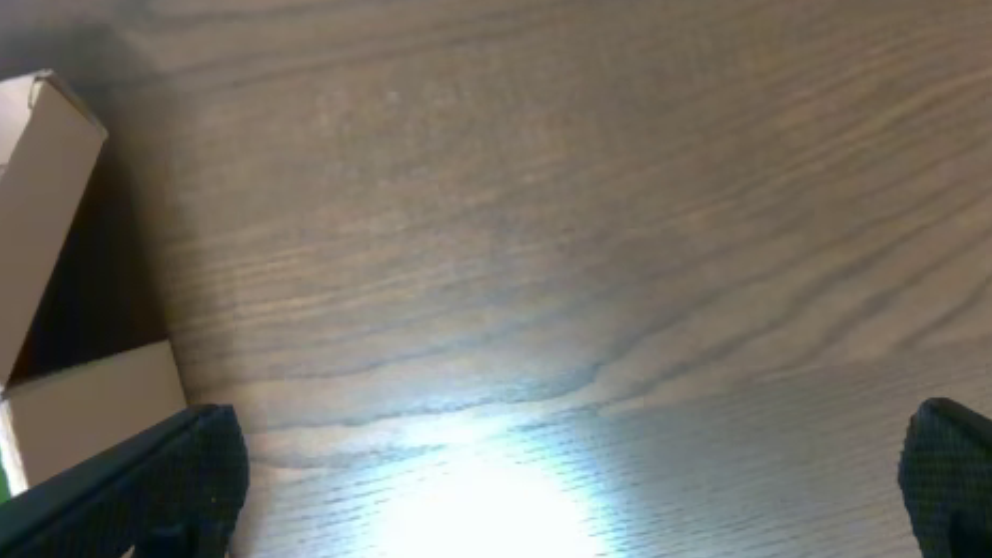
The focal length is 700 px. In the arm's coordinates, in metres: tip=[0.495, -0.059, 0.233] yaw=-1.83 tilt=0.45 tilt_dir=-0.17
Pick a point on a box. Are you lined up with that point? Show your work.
Box: pixel (3, 417)
Spot straight below the gripper: (590, 281)
Error right in the image ≈ -0.209 m
Error up in the image ≈ -0.042 m
Image right, in the arm's axes = (cos(yaw), sin(yaw)) = (cos(-1.83), sin(-1.83)) = (-0.256, -0.967)
Image up, in the arm's axes = (-sin(yaw), cos(yaw)) = (0.967, -0.256)
Move = error right * image right + error up * image up = -0.209 * (-0.256, -0.967) + (-0.042) * (0.967, -0.256) = (0.013, 0.213) m
New position = tip + move = (0.495, -0.059) + (0.013, 0.213) = (0.508, 0.154) m
Length of the move = sqrt(0.013^2 + 0.213^2) = 0.213 m
Lined up (within 0.02 m)? 0.213 >= 0.02, so no
